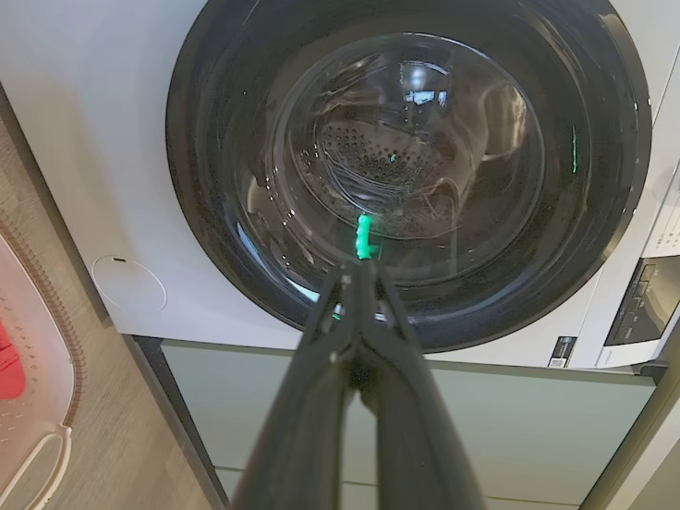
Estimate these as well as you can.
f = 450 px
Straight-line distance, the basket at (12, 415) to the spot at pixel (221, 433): 51 centimeters.
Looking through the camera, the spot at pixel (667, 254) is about 48 centimeters away.
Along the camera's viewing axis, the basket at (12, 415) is 48 centimeters out.
